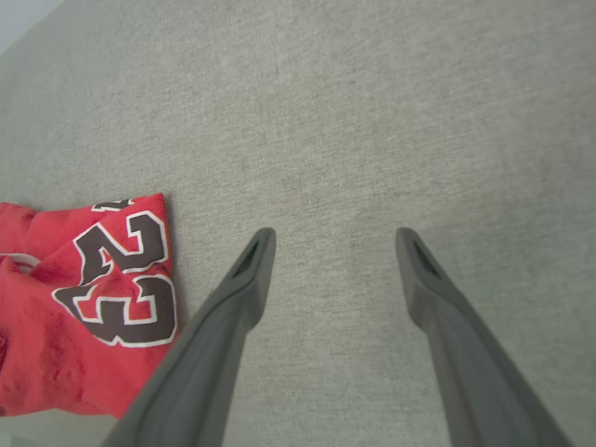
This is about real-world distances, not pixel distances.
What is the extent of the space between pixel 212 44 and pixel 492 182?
20.8cm

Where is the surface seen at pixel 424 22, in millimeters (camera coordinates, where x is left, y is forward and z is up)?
(-69, 155, 110)

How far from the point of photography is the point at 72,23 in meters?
0.340

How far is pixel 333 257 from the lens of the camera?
165 millimetres

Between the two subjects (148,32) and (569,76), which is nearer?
(569,76)

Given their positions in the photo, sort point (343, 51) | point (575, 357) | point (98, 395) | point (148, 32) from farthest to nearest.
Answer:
point (148, 32)
point (98, 395)
point (343, 51)
point (575, 357)

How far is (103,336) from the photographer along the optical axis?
0.190m

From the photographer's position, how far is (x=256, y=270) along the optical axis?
88 millimetres

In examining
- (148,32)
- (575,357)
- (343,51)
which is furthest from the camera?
(148,32)

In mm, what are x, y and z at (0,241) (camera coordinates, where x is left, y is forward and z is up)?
(261, 283, -16)

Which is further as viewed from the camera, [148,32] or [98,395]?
[148,32]

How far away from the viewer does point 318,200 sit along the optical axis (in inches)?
6.71

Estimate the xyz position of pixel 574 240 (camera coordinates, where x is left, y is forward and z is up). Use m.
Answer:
(-0.123, 0.119, -0.008)

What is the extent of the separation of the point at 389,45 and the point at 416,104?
0.040 meters

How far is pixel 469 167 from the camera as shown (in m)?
0.139

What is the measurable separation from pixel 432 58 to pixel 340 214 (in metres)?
0.096

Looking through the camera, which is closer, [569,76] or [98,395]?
[569,76]

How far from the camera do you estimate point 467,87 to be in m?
0.142

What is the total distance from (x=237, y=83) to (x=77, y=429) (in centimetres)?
30.9

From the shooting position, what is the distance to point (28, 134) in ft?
1.073

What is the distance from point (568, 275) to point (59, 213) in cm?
33.3

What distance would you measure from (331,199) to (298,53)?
0.315 feet

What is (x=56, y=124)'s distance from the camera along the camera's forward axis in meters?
0.302
